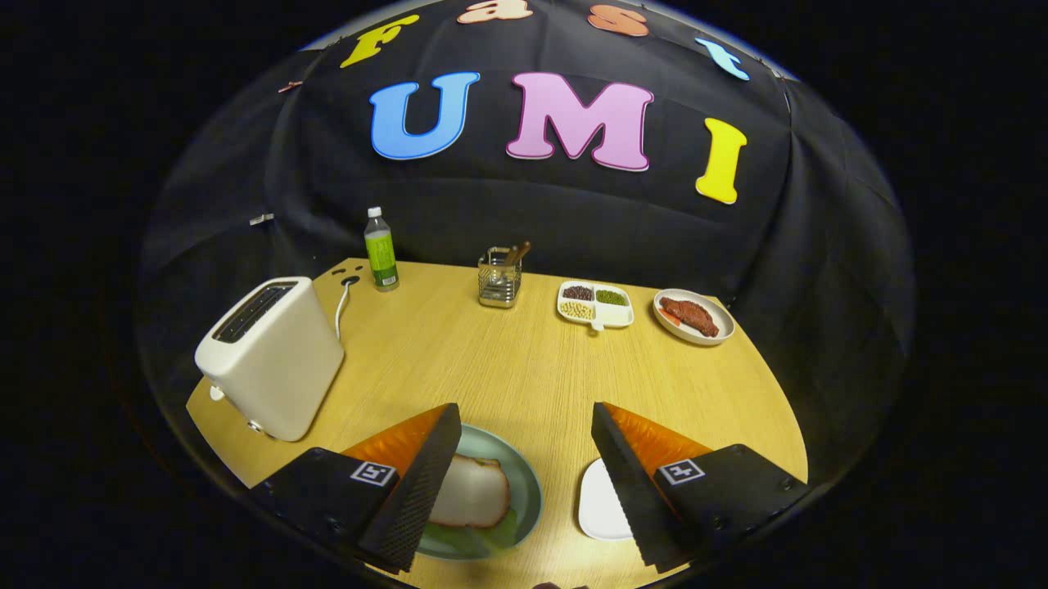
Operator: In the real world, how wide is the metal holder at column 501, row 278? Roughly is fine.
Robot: 86 millimeters.
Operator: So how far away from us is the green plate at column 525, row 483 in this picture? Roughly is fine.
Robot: 216 millimeters.
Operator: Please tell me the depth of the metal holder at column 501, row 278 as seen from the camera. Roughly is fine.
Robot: 509 millimeters.
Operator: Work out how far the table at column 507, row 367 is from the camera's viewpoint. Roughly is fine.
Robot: 388 millimeters.
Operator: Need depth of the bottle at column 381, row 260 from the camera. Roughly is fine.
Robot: 512 millimeters.
